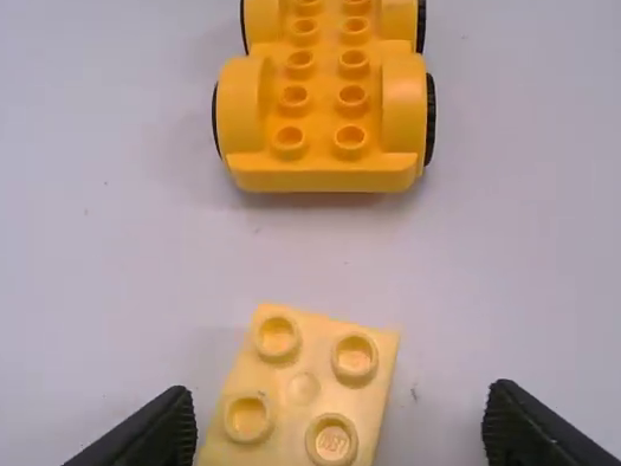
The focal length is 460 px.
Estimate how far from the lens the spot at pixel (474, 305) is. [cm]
11.8 cm
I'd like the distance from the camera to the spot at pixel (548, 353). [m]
0.109 m
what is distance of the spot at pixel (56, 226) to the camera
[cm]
14.5 cm
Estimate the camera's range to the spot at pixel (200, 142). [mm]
159 mm
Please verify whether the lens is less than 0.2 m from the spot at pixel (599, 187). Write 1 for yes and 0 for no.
1
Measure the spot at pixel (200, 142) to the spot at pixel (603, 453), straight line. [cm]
13.9 cm
